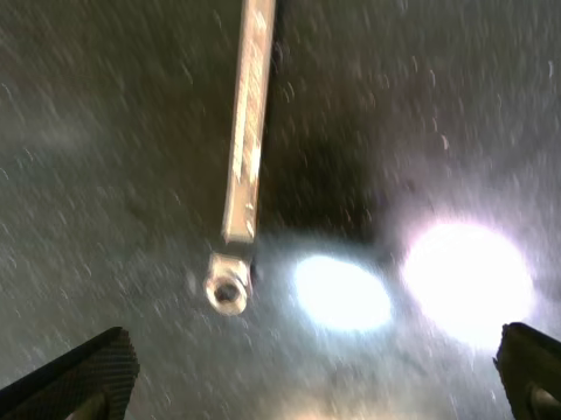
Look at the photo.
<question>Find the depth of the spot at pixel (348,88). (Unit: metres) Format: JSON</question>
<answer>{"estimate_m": 0.160}</answer>
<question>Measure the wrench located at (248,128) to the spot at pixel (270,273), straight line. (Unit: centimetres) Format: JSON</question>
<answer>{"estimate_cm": 6.7}</answer>
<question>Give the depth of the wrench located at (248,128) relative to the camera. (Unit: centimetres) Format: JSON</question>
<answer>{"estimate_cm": 16.7}</answer>
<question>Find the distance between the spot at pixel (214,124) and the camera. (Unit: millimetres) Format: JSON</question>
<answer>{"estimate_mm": 171}</answer>
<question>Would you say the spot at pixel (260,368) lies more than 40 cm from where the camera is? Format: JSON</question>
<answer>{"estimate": false}</answer>
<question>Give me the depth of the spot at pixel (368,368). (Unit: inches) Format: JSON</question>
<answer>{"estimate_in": 7.0}</answer>
